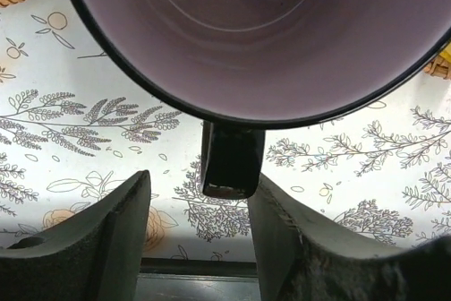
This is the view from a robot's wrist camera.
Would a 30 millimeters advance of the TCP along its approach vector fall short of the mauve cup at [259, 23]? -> yes
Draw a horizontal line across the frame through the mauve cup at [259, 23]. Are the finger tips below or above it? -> below
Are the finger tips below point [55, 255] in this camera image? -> no
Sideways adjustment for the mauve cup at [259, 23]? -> right by 0.026 meters
